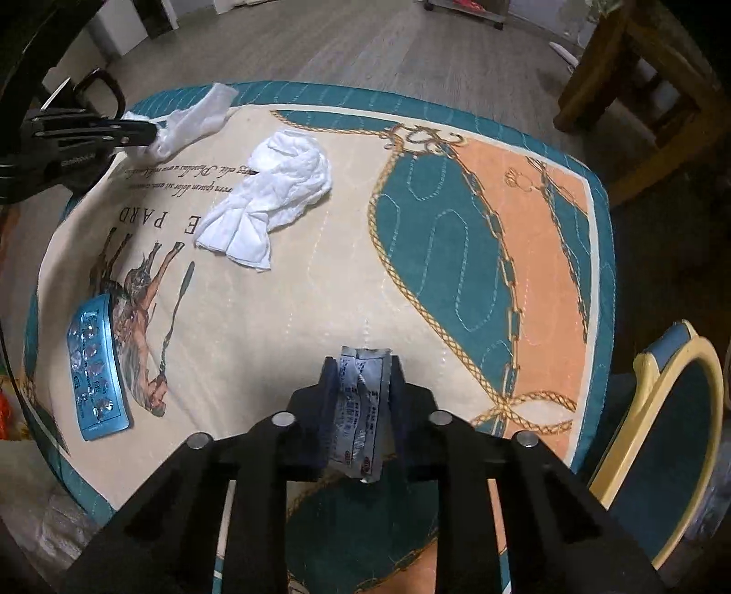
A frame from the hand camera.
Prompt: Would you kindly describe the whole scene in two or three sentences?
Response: A black gripper holds a small, crumpled silver packet above a table covered with a patterned cloth in cream, teal and orange. Two crumpled white tissues or cloths and a blue blister pack lie on the table. A chair with a yellowish frame stands to the right, and a grey wood-look floor is visible beyond the table.

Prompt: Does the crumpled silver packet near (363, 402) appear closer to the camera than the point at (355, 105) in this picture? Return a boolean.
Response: True

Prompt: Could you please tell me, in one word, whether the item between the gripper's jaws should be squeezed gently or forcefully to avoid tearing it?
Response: Gently

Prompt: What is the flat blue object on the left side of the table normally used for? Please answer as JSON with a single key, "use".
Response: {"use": "holding and protecting individual pills or capsules"}

